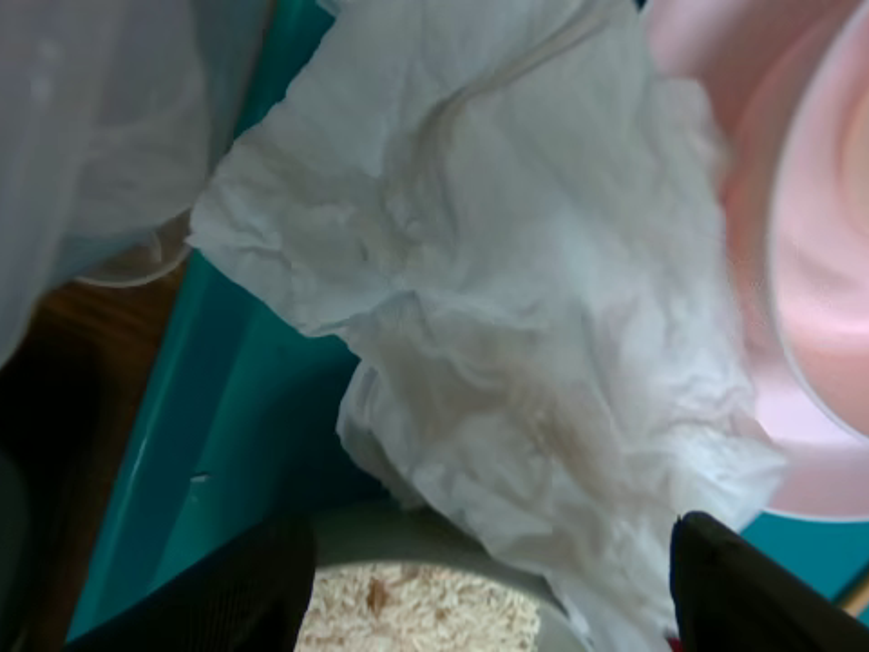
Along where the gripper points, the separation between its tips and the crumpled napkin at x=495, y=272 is 0.045 m.
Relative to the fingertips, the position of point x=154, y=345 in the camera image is higher.
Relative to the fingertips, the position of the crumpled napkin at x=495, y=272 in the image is higher.
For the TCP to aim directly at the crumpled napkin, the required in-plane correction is 0.001 m to the right and 0.029 m up.
